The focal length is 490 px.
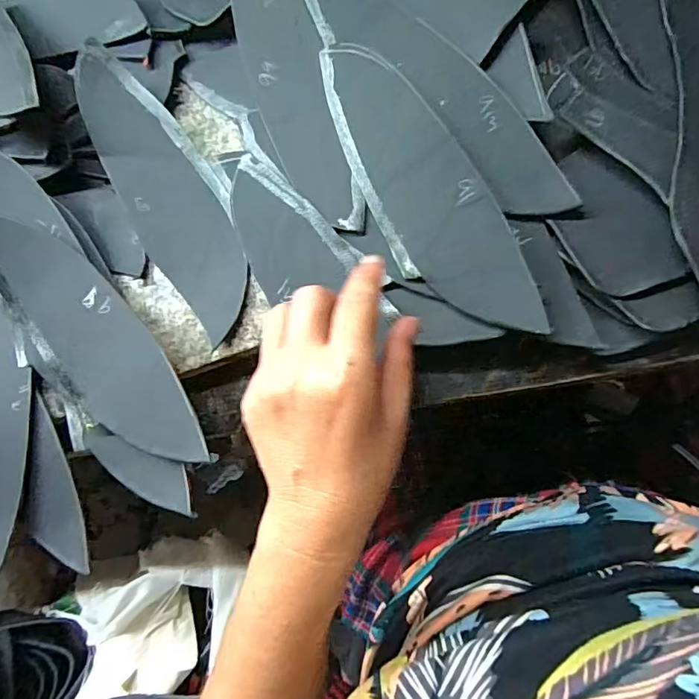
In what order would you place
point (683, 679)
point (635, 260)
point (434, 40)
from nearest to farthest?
point (683, 679), point (635, 260), point (434, 40)

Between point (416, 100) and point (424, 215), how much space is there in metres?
0.074

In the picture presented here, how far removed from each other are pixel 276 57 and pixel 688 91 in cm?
26.2

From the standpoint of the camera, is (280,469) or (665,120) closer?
(280,469)

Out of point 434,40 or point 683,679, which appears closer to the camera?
point 683,679

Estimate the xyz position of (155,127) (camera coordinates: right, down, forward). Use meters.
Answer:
(-0.138, -0.158, 0.350)

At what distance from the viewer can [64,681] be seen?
535mm

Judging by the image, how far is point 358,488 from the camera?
0.232m

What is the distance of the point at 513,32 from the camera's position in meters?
0.312

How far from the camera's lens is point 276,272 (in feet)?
1.088

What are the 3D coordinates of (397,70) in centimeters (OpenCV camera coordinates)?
(3.1, -18.1, 32.0)

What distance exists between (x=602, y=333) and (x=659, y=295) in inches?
1.47

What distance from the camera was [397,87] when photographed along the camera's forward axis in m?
0.319

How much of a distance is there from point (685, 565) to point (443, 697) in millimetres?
172

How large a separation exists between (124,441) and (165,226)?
15.1 cm

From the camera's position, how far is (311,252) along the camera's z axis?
327mm

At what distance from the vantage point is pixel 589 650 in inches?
9.01

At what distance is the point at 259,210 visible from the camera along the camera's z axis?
33.9 cm

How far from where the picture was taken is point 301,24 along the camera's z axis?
33.5 cm

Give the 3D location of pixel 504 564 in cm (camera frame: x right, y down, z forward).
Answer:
(10.4, 14.4, 33.0)

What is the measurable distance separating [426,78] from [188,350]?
240 millimetres

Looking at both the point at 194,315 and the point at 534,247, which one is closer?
the point at 534,247

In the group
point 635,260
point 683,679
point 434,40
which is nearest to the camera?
point 683,679
